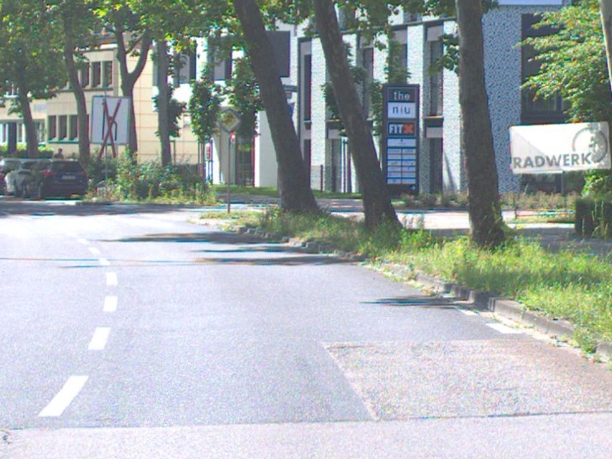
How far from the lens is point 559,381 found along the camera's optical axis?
1793 cm

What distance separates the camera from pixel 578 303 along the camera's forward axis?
82.5 ft

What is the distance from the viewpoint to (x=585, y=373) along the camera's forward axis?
18565 mm

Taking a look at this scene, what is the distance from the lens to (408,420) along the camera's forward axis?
1561 cm

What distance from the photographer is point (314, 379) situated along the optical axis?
1872 centimetres

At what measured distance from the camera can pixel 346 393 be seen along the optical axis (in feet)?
57.4

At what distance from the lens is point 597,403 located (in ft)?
53.7

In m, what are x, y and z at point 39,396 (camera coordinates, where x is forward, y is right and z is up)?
(17.31, -1.60, -0.99)

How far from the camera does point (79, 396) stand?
57.3 feet

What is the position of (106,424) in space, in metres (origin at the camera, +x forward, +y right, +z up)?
(15.81, -1.09, -1.06)

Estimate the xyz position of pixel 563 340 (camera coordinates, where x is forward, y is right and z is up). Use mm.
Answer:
(22703, 2039, -877)

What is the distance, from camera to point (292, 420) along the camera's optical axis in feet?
51.6
